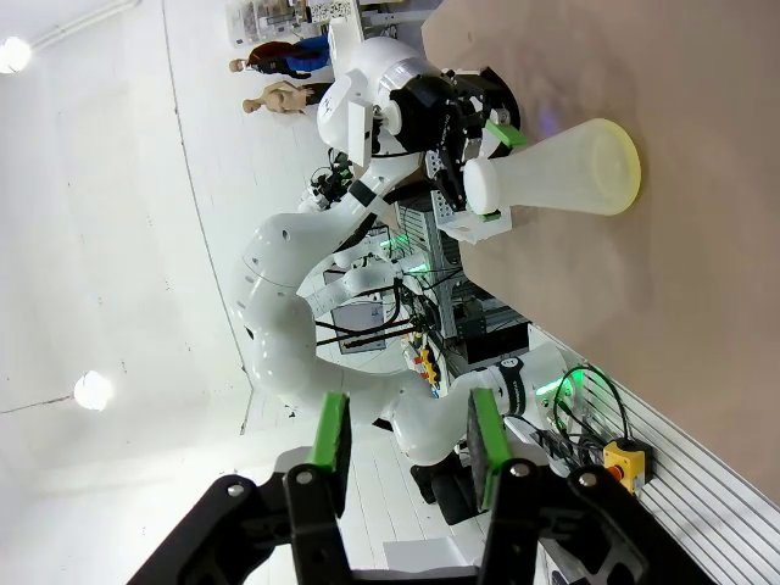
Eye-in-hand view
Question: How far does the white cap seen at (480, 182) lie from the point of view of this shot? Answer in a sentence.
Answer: It's 384 millimetres away.

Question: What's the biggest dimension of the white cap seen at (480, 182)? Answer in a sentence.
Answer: It measures roughly 51 millimetres.

